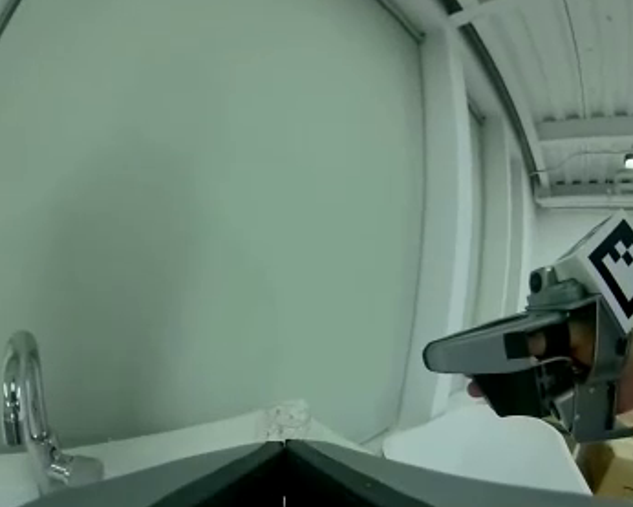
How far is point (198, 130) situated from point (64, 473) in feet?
2.214

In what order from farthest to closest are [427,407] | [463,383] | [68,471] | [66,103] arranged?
[463,383] → [427,407] → [66,103] → [68,471]

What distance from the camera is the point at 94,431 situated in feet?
1.236

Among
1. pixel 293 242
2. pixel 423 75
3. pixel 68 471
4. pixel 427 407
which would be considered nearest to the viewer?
pixel 68 471

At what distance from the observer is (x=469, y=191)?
1.352 metres

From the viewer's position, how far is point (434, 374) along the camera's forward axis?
1.163m

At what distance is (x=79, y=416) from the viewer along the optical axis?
0.364 metres

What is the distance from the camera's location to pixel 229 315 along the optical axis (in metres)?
0.620

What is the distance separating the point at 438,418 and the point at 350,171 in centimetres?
113.9

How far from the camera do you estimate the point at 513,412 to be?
190mm

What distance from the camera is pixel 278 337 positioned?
0.717 metres

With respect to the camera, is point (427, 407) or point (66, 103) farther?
point (427, 407)

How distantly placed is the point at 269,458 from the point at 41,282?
0.546 meters

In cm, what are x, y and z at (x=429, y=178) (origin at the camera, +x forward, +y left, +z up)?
(134.2, -55.6, 37.9)

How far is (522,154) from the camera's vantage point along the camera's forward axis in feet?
8.898

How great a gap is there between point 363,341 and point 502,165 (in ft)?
6.436

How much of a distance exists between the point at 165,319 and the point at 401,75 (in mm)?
1455

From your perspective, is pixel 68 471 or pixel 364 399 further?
pixel 364 399

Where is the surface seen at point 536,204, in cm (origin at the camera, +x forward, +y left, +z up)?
(343.7, -309.8, 78.5)

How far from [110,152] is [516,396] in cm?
70.8

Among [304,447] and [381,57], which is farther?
[381,57]

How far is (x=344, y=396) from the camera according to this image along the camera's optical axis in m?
0.918

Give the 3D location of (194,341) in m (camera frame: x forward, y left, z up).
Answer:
(0.554, 0.270, -0.192)
